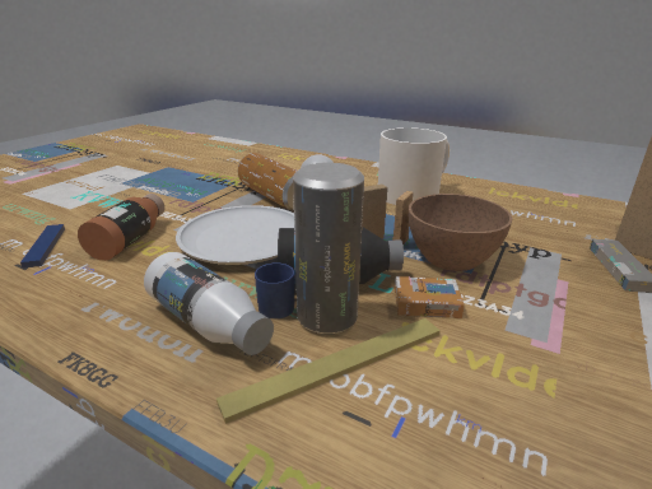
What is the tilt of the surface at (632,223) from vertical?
0 deg
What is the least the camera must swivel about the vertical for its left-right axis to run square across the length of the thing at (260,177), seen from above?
38 deg
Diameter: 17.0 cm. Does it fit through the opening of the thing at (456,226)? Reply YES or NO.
NO
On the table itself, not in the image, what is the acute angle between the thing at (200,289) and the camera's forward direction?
48 deg
